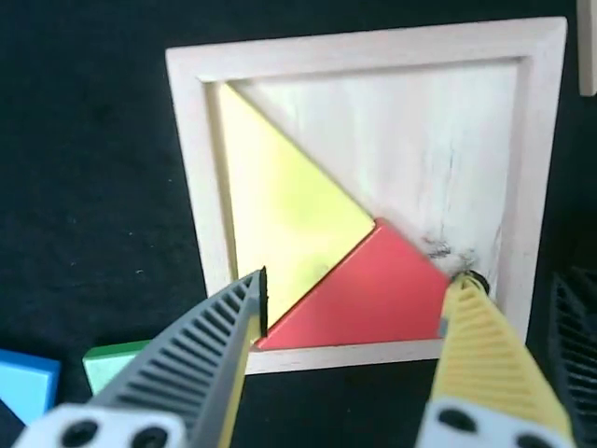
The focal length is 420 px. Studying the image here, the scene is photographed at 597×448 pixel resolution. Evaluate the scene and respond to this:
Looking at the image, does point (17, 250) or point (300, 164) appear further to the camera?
point (17, 250)

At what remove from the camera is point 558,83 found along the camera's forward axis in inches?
4.94

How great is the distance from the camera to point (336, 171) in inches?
5.36

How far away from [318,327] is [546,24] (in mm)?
118

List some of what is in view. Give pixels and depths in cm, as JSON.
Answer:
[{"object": "yellow triangle", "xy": [281, 215], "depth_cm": 14.2}, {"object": "red triangle", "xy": [373, 294], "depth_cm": 15.1}, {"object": "tray", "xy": [373, 42], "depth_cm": 12.0}]

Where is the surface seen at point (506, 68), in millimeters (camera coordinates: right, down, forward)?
(63, -44, 124)

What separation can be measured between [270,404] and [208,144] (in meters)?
0.108

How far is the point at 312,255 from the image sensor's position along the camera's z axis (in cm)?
14.7

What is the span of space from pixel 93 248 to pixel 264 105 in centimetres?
8.2

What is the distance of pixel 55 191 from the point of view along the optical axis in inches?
5.78

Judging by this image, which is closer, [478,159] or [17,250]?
[478,159]

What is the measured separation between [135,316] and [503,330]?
125 millimetres

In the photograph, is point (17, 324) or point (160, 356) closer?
point (160, 356)

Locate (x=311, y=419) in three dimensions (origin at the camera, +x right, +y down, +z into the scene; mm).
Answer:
(9, 82, 175)

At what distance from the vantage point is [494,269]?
151 millimetres

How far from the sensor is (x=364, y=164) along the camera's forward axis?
5.32 inches

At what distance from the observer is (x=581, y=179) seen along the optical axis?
138mm

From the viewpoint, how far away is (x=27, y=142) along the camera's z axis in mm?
140
